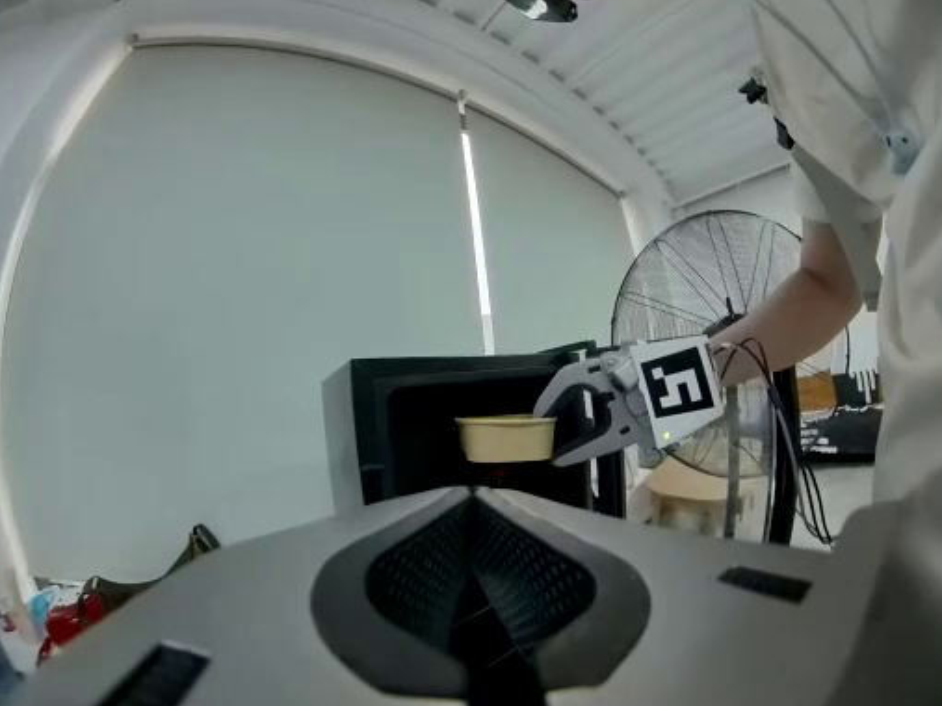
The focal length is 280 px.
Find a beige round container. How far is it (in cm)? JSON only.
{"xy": [489, 437], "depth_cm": 29.4}
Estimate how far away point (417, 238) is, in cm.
101.5
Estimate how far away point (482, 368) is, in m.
0.36
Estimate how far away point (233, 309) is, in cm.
66.6
